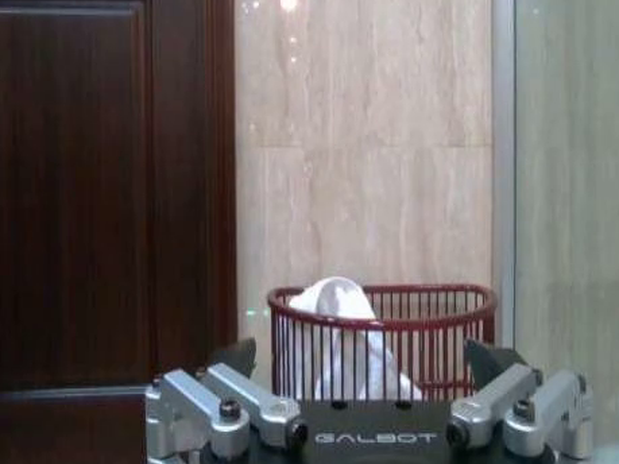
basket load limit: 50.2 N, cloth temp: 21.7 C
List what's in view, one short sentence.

There's a dark wood door, a beige stone wall, a glass panel with a metal edge, a red slatted basket with a white cloth in it, and the gripper.

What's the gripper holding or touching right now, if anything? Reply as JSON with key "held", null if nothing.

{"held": null}

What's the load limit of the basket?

50.2 N

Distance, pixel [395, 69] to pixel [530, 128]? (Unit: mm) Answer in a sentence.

They're about 260 millimetres apart.

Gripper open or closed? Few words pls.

open, jaws apart

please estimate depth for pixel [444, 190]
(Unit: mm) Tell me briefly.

Depth: 834 millimetres.

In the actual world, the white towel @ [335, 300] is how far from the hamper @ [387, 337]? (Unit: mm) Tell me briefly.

Just about 93 millimetres.

